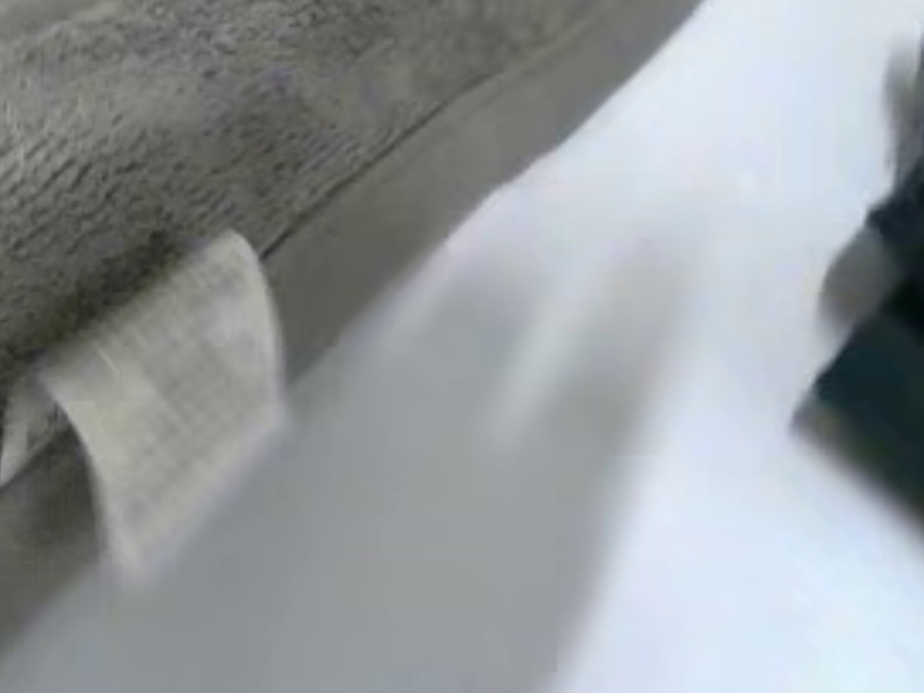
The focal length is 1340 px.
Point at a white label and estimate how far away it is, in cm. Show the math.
Position in the image: (151, 388)
Edge pixels: (87, 329), (244, 474)
Apparent size = √((244 - 87)² + (474 - 329)²) = 214 px
True size ≈ 3.2 cm
Distance = focal length × true size / apparent size = 1340 × 3.2 / 214 = 20.0 cm
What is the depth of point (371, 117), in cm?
27.3
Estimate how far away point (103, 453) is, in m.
0.18
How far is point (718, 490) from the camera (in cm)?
23.2
